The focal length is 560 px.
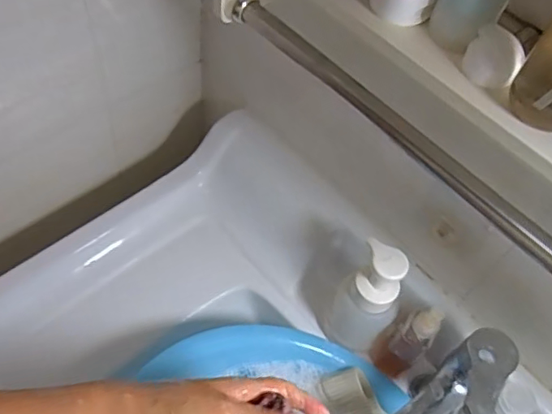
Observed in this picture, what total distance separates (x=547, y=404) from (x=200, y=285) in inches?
15.14

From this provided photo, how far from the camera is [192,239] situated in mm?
698

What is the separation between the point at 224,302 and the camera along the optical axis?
67.3 cm

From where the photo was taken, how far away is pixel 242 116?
0.707 meters

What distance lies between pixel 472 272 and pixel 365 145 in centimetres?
17.3

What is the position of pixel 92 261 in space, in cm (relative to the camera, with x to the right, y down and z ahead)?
(-22.0, 6.6, 65.6)

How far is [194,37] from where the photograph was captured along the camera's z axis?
0.711 m

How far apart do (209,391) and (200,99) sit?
504 mm

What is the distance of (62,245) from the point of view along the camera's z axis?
0.652 metres

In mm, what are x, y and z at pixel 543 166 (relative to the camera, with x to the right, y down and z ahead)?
(149, -23, 322)

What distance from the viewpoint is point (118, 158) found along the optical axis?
0.775 metres

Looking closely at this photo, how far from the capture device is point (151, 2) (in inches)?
24.40

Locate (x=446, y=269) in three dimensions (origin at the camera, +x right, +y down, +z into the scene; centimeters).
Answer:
(18.0, 6.7, 60.4)

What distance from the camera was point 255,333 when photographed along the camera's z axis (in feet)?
1.973

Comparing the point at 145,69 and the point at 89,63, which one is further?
the point at 145,69

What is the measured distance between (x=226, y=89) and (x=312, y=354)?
15.14 inches

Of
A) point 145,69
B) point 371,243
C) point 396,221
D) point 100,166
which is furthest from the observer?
point 100,166

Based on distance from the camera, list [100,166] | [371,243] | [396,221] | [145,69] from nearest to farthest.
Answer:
1. [371,243]
2. [396,221]
3. [145,69]
4. [100,166]

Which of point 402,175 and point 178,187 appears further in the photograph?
point 178,187

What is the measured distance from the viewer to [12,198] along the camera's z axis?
68.7cm

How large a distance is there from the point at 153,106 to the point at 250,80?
13.7 cm

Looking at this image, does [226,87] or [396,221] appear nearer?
[396,221]

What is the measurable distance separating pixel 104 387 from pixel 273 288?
12.62 inches
